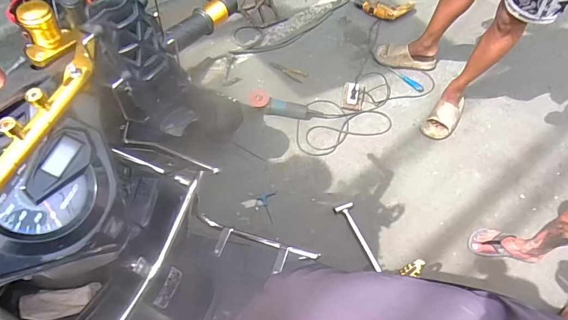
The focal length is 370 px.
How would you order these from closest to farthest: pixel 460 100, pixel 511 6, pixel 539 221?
1. pixel 511 6
2. pixel 539 221
3. pixel 460 100

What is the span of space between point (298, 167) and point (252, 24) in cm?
84.1

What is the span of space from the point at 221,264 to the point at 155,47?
32.05 inches

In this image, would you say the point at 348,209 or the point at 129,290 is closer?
the point at 129,290

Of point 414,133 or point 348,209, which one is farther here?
point 414,133

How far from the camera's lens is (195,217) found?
1.052 m

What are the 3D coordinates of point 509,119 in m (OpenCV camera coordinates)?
(1.027, -0.185, 1.687)

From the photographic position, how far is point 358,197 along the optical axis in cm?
145.4

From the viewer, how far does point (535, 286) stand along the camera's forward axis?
131.5 cm

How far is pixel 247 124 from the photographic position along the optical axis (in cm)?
160.2

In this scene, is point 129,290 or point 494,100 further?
point 494,100

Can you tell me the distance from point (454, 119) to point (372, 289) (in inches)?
48.24

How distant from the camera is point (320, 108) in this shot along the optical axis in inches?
64.62

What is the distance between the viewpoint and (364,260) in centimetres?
132.7

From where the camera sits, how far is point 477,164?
1.569m

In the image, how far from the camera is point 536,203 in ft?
4.884

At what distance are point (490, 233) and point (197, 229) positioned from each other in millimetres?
1067

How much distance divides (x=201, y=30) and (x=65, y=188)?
0.272 meters

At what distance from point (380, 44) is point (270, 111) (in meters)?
0.686

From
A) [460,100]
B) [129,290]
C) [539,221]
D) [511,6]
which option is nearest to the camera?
[129,290]

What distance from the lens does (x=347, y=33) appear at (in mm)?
1911

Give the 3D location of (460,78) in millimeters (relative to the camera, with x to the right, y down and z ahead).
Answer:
(770, -355, 1613)

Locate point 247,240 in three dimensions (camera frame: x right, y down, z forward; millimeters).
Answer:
(-108, 237, 1091)
